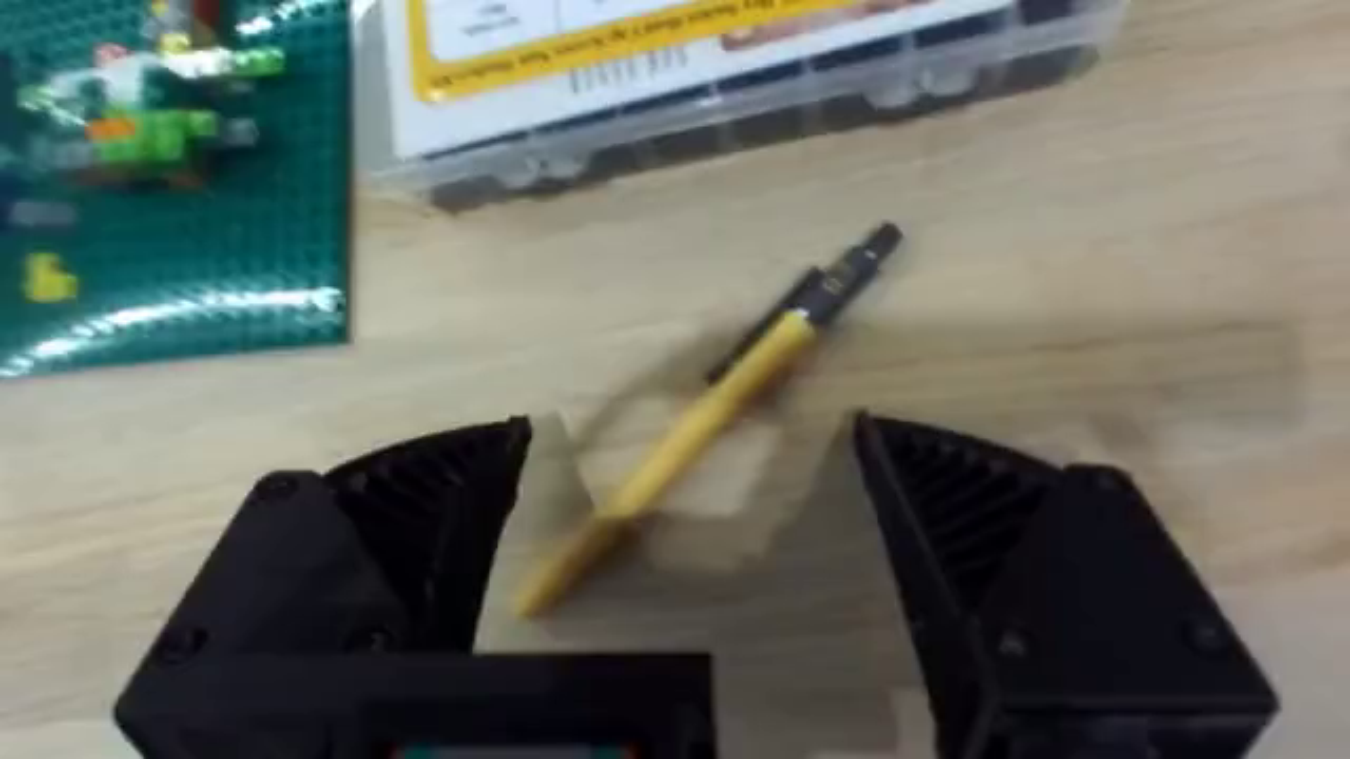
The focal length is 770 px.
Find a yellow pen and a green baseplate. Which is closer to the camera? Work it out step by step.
Yellow pen: pixel (832, 285), depth ≈ 20.7 cm
Green baseplate: pixel (207, 266), depth ≈ 25.8 cm
Comparison: 20.7 < 25.8
Closer to the camera: yellow pen
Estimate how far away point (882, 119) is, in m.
0.216
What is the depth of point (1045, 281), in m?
0.204
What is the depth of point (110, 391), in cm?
26.4
